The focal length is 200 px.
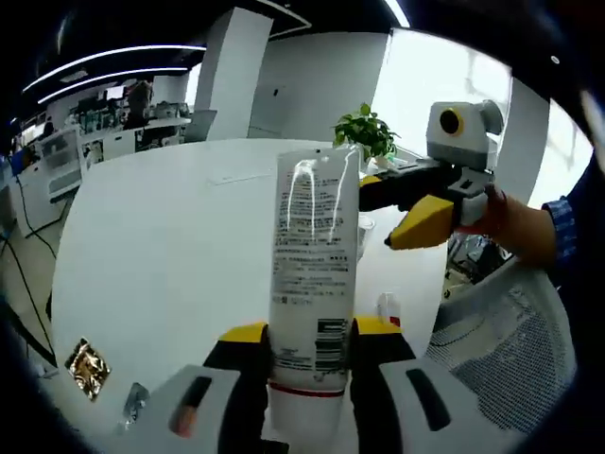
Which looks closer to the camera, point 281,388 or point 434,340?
point 281,388

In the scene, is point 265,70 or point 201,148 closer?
point 201,148

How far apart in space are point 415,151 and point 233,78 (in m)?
2.740

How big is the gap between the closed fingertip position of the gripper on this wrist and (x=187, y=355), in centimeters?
14.8

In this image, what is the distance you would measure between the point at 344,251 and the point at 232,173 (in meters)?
0.584

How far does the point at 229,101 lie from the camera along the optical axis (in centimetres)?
235.4

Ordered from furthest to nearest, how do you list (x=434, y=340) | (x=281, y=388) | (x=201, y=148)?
(x=201, y=148), (x=434, y=340), (x=281, y=388)

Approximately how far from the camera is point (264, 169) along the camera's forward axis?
26.05 inches

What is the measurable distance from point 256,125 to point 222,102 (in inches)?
51.92

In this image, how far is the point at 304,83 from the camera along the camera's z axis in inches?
107.18

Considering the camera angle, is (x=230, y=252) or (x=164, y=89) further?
(x=164, y=89)

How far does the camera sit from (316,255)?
82 millimetres

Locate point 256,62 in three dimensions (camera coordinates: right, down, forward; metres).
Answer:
(-0.777, -2.594, 2.283)

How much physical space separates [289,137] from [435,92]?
97.37 inches

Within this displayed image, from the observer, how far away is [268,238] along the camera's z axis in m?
0.349

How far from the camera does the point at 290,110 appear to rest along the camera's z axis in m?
3.041

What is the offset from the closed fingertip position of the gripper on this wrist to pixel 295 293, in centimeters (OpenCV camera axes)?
(-0.2, -2.2, -4.1)

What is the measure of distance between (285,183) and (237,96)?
125.82 inches

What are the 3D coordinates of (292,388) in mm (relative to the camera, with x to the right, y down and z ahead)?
(-7, 83, 79)

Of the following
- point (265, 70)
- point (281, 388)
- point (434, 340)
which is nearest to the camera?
point (281, 388)

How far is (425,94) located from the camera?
177.3cm

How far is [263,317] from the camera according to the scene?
0.717ft

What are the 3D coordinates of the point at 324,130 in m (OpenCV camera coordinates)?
(0.290, -1.489, 2.825)

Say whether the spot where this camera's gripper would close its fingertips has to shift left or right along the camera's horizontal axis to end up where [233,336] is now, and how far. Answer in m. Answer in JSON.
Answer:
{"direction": "left", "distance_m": 0.033}

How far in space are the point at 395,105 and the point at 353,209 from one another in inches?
110.75

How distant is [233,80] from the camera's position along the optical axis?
7.172 ft

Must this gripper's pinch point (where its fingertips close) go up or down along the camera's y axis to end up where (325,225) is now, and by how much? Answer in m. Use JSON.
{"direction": "up", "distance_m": 0.051}
